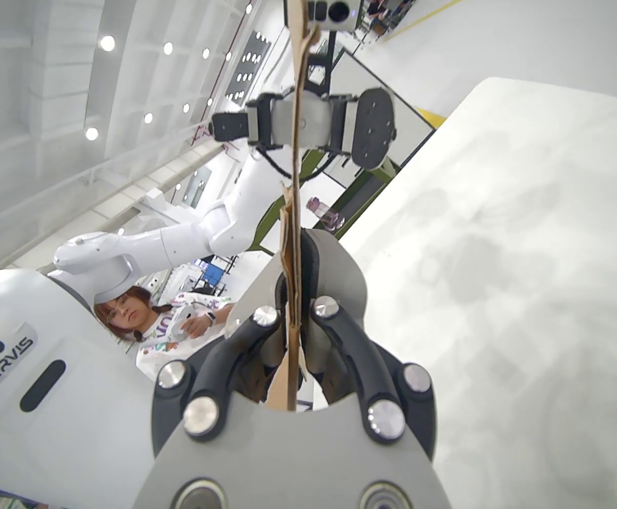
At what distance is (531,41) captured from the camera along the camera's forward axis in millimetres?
1152

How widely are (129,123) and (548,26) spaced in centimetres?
615.3

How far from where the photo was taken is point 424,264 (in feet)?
1.262

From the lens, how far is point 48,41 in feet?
8.578

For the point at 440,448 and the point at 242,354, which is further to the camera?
the point at 440,448

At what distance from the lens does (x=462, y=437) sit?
0.762 feet

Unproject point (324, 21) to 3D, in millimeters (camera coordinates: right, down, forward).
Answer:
(13, -203, 197)

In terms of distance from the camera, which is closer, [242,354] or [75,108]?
[242,354]

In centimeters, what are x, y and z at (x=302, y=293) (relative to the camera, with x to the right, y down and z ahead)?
(-0.3, 1.5, 10.0)

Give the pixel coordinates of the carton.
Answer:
(295,155)

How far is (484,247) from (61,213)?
245.40 inches

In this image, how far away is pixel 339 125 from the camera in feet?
0.684

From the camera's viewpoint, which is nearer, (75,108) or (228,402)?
(228,402)

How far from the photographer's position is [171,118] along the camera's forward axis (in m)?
5.530

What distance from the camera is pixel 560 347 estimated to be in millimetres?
195

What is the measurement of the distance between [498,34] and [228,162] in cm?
552.0

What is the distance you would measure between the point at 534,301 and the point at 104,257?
0.649 meters

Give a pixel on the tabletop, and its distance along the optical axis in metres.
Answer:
(497, 218), 0.304 metres

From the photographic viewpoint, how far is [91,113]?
12.633ft
